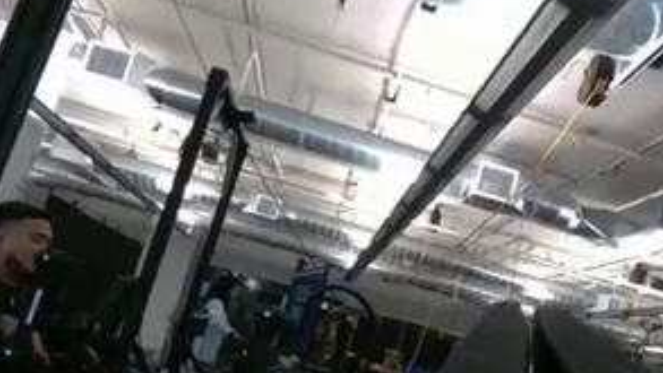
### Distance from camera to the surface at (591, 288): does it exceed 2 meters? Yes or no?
Yes

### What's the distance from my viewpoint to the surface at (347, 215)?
4.95 meters

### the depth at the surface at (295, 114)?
4.64 meters

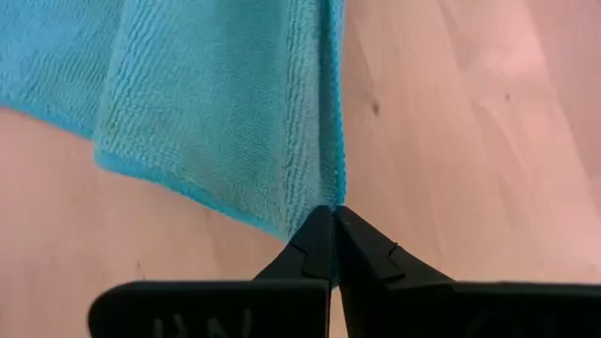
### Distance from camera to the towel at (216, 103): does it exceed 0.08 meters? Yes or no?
Yes

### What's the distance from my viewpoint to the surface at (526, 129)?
0.15 meters

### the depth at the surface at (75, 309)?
0.13 meters

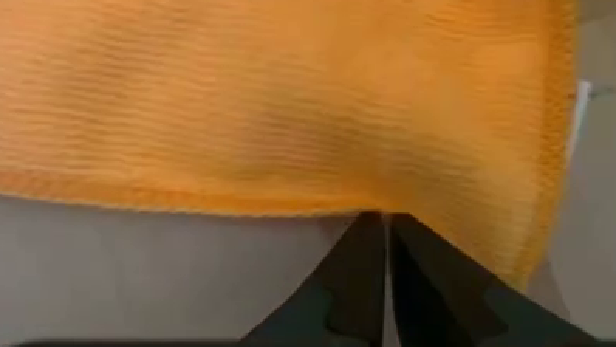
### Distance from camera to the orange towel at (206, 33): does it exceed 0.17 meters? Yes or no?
No

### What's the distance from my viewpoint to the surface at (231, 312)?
0.12 meters

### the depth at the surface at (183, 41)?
0.12 meters

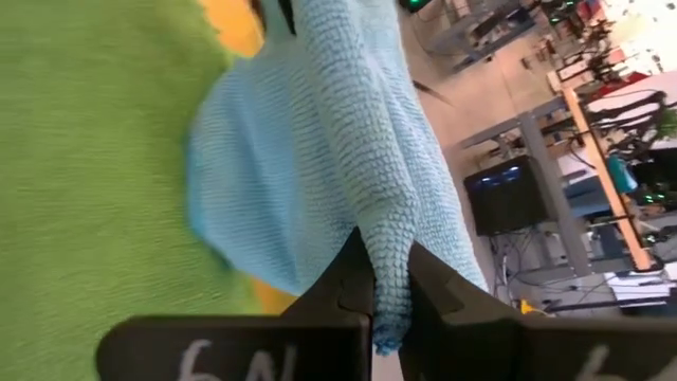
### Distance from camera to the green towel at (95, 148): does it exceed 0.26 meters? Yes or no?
No

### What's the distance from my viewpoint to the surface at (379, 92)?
0.09 meters

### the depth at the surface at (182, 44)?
0.15 meters

